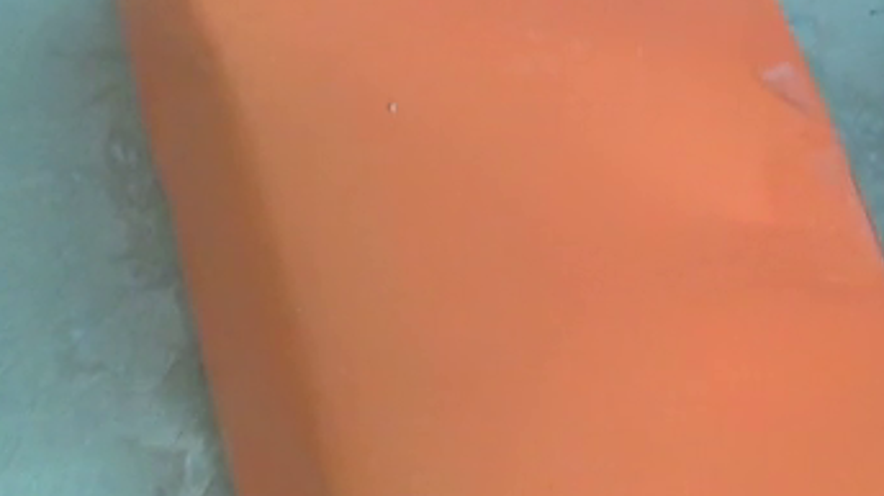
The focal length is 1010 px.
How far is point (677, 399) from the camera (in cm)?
19.9
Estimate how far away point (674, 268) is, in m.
0.212
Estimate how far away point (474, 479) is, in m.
0.174
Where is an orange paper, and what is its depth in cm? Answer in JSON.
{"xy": [579, 384], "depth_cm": 19.1}
